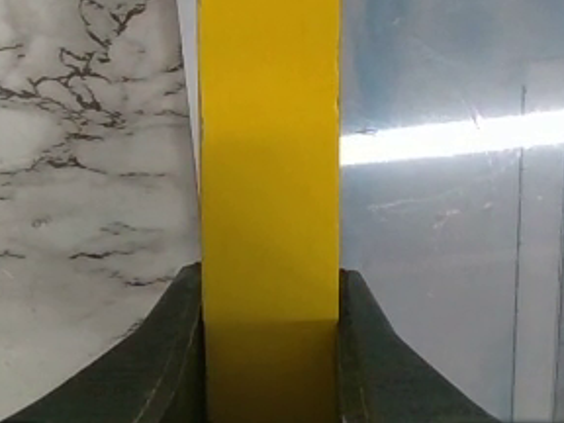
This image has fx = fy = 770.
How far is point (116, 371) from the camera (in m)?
0.09
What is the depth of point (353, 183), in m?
0.17
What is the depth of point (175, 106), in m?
0.17
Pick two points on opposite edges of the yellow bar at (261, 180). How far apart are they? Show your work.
Physical size ≈ 1.9 cm
Opposite edges: (202, 180), (335, 180)
Apparent size = 335 − 202 = 133 px
